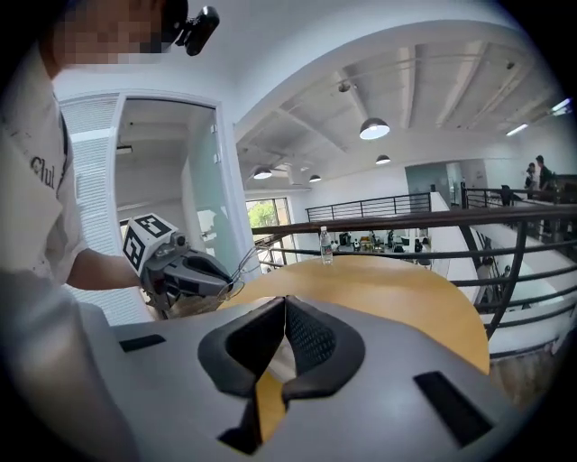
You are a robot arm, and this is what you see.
How far is the spot at pixel (329, 162) from where the picture was taken? -> roughly 6.0 metres
Is the spot at pixel (235, 185) located more distant from the camera compared to the spot at pixel (258, 150)? True or false? -> false
Estimate how far from the lens the spot at pixel (410, 177) is. -> roughly 4.5 metres
I'm wondering how far the spot at pixel (329, 162) is from the spot at pixel (235, 185). -> roughly 6.0 metres
